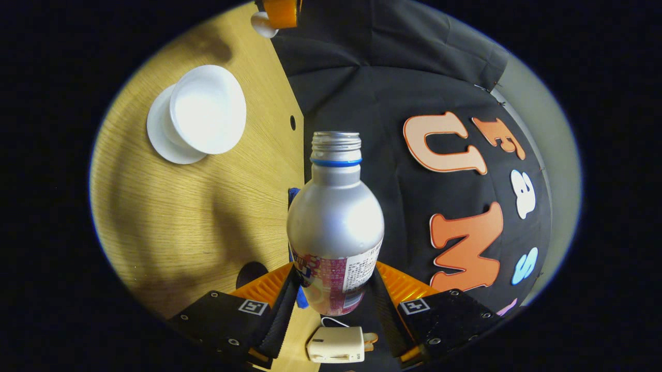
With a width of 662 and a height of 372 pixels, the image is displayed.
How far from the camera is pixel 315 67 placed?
704 millimetres

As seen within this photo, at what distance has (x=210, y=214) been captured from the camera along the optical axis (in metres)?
0.164

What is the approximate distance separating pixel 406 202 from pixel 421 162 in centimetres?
17.8

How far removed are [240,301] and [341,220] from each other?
0.268 ft

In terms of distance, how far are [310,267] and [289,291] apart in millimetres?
36

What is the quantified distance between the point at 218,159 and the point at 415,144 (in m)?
0.626

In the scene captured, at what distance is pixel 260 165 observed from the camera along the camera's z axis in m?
0.323

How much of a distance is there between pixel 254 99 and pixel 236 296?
0.396 m

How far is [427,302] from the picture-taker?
6.0cm

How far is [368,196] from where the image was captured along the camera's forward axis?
0.311 feet

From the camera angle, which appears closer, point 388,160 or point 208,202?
point 208,202

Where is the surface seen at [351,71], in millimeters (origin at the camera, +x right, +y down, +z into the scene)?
(111, -763, 709)

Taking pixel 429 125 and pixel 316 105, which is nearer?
pixel 429 125

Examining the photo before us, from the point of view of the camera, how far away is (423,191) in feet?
1.664

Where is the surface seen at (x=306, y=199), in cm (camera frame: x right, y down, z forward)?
(-1.4, 0.6, 9.2)

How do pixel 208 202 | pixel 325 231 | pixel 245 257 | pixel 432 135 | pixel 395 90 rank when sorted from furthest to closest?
pixel 395 90 → pixel 432 135 → pixel 245 257 → pixel 208 202 → pixel 325 231

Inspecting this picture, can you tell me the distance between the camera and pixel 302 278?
109 mm

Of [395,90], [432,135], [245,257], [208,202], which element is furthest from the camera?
[395,90]

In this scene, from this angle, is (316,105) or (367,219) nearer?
(367,219)

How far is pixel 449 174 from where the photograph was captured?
49.6cm

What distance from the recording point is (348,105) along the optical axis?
70.3 cm

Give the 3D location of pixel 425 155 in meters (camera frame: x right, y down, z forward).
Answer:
(0.345, -0.145, 0.540)

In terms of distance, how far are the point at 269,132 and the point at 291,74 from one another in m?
0.726
